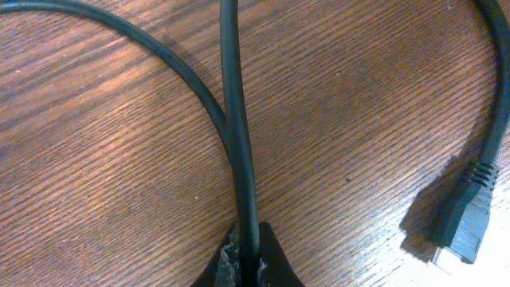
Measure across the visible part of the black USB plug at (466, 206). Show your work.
Physical span ≈ 3.9 cm
Opposite edges: (450, 255), (482, 162)
Span in the image = √((482 − 450)² + (255 − 162)²) = 98 px
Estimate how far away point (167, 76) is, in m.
0.111
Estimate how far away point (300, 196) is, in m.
0.103
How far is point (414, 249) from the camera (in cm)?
10.1
